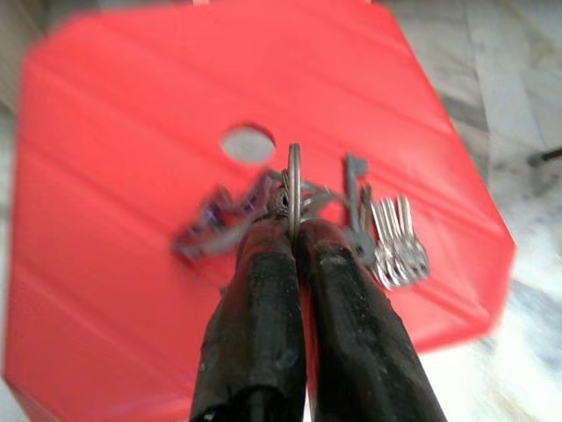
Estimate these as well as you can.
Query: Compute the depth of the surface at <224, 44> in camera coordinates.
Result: Close to 234 mm.
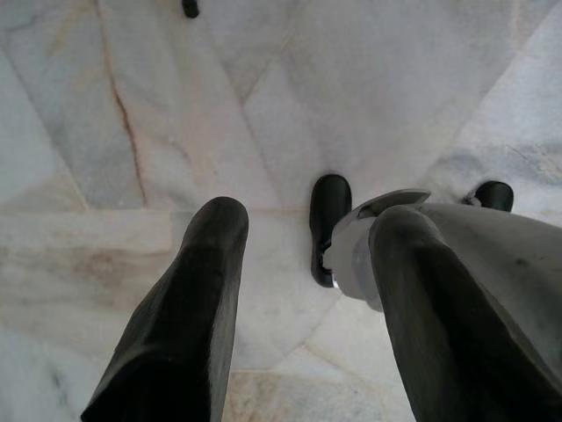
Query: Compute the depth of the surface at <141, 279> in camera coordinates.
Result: Close to 669 mm.
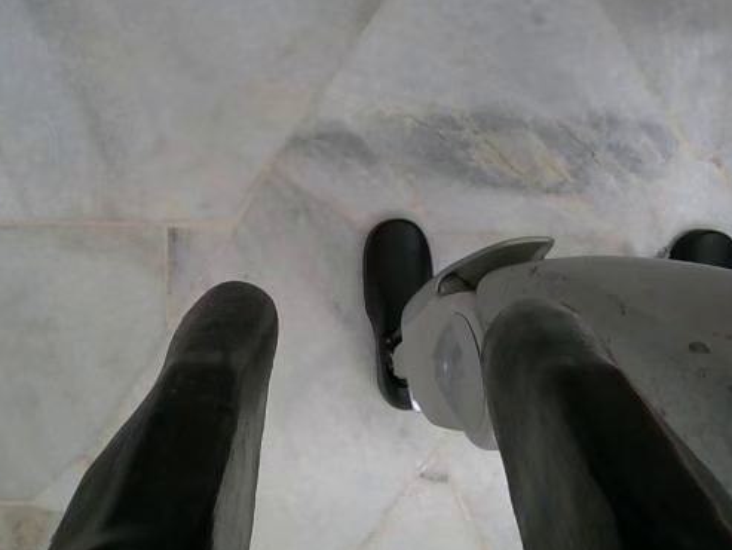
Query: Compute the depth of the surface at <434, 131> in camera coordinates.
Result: Close to 621 mm.
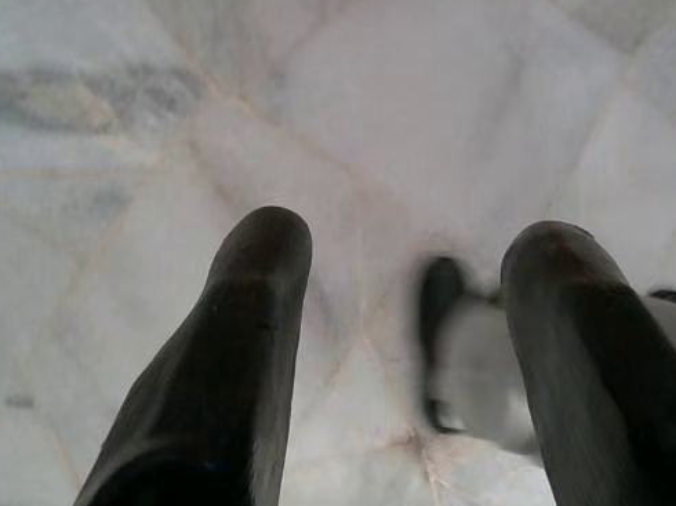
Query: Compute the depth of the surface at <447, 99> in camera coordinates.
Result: Close to 646 mm.
